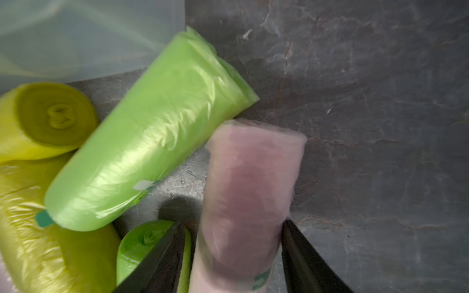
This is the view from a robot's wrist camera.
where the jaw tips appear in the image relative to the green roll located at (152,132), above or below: Below
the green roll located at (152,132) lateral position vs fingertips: Left by 4cm
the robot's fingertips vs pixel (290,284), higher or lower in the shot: Higher
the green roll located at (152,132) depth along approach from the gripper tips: 2cm
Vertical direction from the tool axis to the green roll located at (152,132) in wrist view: Up
